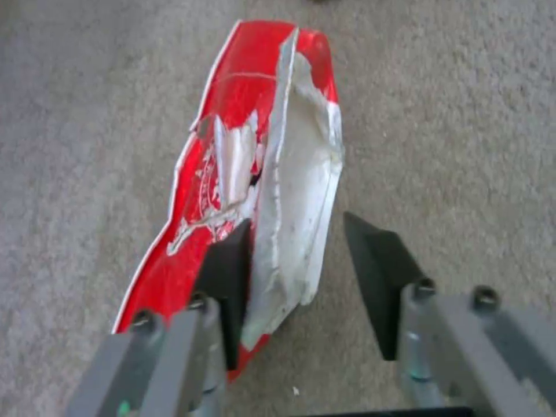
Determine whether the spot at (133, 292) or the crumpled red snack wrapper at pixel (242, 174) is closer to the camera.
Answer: crumpled red snack wrapper at pixel (242, 174)
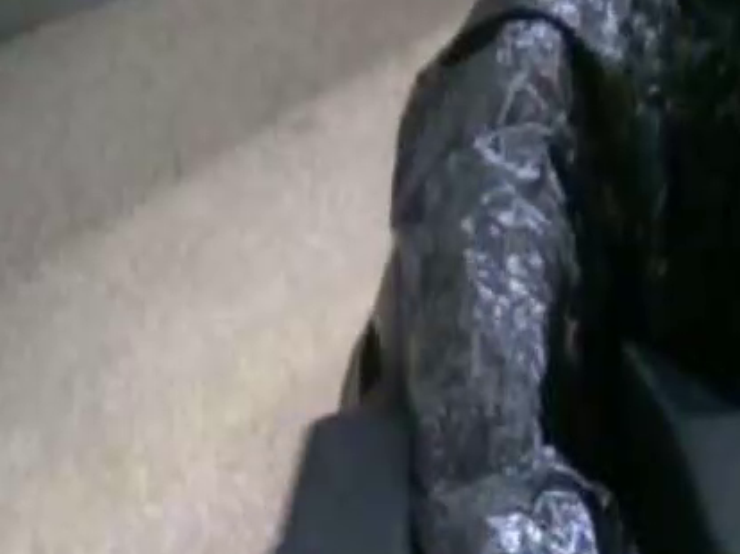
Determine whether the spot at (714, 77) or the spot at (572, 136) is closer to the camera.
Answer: spot at (572, 136)
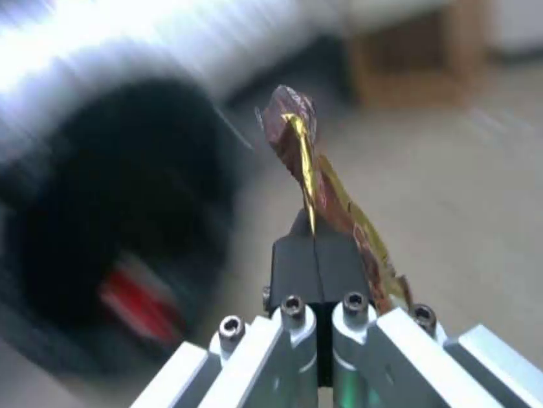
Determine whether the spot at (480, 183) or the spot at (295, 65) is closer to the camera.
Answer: spot at (480, 183)
